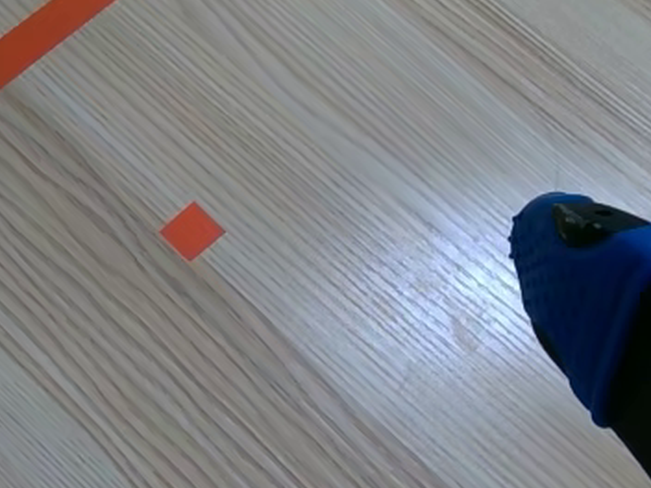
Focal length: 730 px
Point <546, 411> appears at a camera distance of 31 cm.
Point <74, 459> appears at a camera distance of 27 cm.
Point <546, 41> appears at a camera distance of 36 cm.
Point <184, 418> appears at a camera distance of 28 cm.
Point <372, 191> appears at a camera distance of 32 cm.
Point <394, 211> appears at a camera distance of 32 cm.
